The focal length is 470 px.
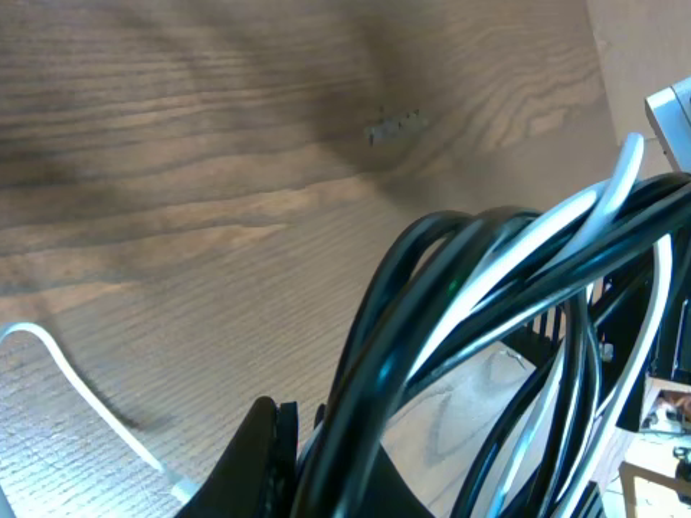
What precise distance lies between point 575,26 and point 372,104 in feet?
1.545

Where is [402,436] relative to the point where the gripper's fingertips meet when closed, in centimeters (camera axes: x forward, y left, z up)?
(26.5, -5.1, -10.2)

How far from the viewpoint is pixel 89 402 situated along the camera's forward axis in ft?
0.695

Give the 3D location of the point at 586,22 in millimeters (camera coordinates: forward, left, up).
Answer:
(703, -348, 344)

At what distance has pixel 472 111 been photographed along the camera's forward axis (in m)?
0.467

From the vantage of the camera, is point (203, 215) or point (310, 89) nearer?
point (203, 215)

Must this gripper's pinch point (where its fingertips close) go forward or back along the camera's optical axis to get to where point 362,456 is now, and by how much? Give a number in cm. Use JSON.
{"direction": "back", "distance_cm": 3.5}

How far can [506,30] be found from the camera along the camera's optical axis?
530 millimetres

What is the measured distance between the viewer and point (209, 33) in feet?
0.892

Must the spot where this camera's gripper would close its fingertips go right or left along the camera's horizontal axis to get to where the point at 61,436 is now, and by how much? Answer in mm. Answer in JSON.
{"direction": "left", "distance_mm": 121}

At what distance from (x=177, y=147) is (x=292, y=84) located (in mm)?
100

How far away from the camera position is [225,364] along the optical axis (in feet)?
0.862

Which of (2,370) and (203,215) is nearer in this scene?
(2,370)

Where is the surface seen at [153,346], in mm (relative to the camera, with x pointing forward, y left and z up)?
(235, 100, -45)

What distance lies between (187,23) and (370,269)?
0.660 feet

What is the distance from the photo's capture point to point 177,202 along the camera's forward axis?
9.85 inches

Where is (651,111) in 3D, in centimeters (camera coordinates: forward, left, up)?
(19.8, -12.3, 6.0)

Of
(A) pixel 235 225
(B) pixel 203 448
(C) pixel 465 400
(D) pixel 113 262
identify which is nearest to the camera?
(D) pixel 113 262

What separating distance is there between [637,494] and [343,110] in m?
2.205

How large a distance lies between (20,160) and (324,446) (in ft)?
0.695

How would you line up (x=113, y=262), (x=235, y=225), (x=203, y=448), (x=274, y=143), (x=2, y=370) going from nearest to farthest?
(x=2, y=370)
(x=113, y=262)
(x=203, y=448)
(x=235, y=225)
(x=274, y=143)

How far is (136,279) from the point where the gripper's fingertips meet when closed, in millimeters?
170

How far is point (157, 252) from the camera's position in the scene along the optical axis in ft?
0.788

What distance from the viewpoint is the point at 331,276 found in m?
0.323

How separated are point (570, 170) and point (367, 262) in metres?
0.398

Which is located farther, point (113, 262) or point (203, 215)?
point (203, 215)

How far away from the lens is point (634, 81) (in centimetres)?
70.4
